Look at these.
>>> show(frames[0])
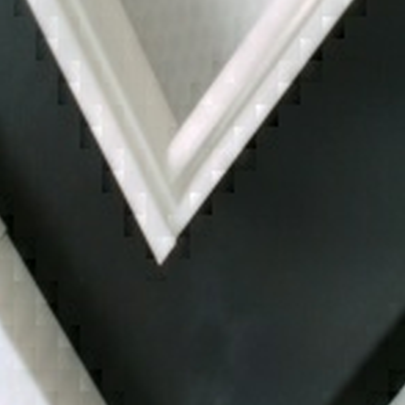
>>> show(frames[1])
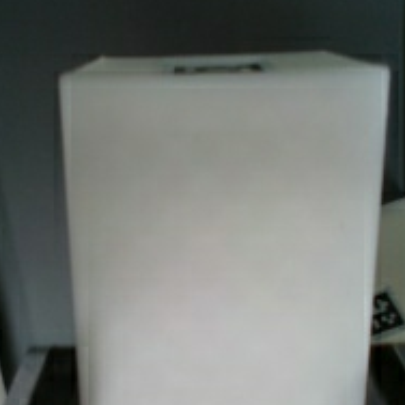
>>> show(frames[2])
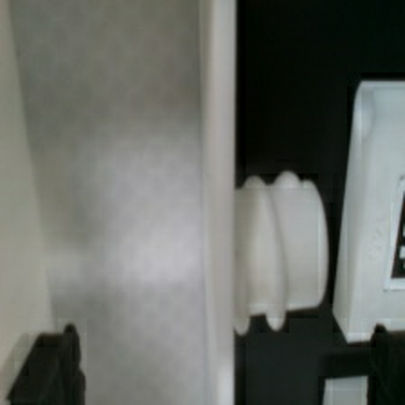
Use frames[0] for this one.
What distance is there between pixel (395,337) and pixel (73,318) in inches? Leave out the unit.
5.9
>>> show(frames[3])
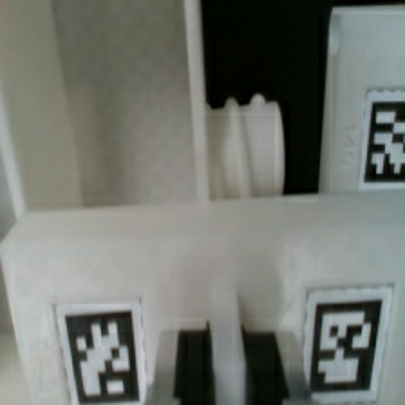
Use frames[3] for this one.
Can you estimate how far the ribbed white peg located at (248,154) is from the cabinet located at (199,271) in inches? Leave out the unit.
1.2
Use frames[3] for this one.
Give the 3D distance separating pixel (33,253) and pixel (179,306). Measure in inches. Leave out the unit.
1.5
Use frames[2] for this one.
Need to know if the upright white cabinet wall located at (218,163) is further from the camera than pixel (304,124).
no
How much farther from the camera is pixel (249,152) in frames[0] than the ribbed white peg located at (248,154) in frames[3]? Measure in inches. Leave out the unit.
3.8
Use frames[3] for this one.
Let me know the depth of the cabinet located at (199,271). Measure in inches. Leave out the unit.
2.9
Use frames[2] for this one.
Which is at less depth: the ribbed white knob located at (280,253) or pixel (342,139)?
ribbed white knob located at (280,253)
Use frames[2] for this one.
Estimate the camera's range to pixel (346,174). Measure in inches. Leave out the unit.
4.4
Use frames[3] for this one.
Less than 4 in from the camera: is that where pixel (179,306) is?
yes
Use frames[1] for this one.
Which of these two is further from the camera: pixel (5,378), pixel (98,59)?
pixel (5,378)
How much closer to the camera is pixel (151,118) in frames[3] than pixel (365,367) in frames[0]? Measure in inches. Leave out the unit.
2.9
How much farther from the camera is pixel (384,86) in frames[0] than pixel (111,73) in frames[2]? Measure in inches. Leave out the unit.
3.5
